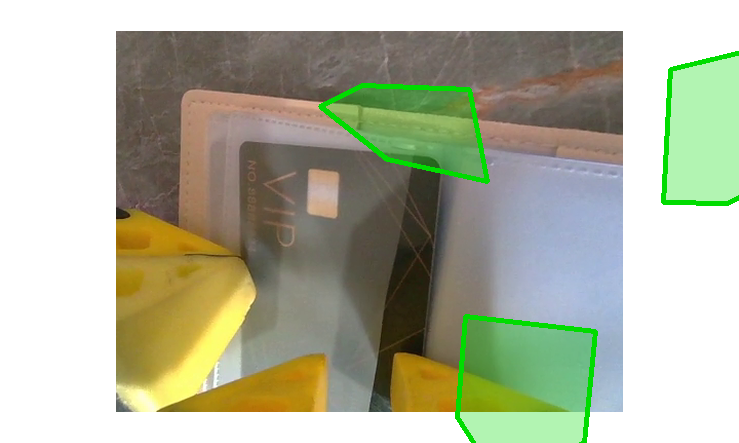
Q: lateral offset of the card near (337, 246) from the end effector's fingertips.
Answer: left by 0.6 centimetres
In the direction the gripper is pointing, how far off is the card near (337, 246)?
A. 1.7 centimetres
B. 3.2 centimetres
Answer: A.
